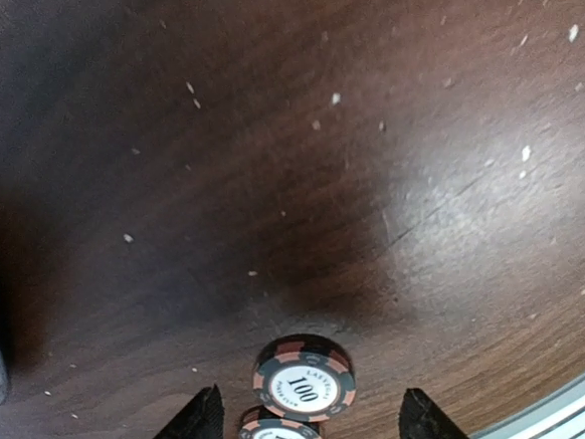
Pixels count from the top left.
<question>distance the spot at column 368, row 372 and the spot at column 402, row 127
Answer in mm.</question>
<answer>92 mm or so.</answer>
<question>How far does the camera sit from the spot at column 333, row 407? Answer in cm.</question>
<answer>Roughly 12.0 cm from the viewpoint.</answer>
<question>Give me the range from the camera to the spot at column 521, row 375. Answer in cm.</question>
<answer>Around 11.7 cm.</answer>
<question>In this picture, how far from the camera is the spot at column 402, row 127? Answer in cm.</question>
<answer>Close to 9.6 cm.</answer>
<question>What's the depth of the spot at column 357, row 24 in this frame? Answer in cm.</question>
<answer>Around 8.8 cm.</answer>
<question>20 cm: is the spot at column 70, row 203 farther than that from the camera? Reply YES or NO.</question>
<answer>NO</answer>
